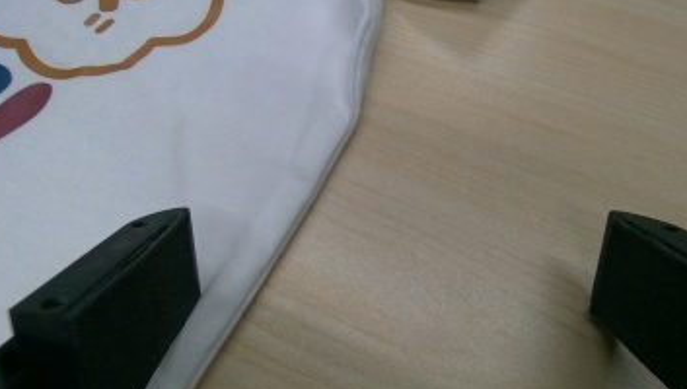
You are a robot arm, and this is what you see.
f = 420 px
Depth of the T-shirt at 139,109 from the viewer?
A: 12.9 centimeters
B: 29.2 centimeters
C: 44.1 centimeters
D: 19.4 centimeters
Answer:
A
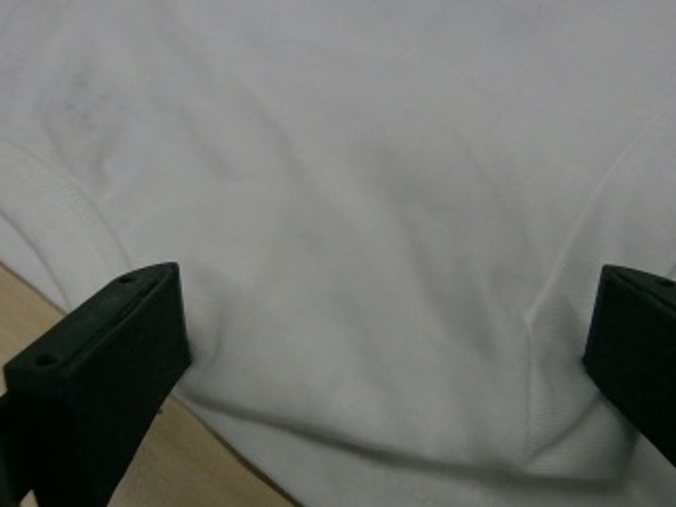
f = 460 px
Depth of the white cloth at 368,243 from the viewer?
A: 5.9 centimeters
B: 10.3 centimeters
Answer:
B
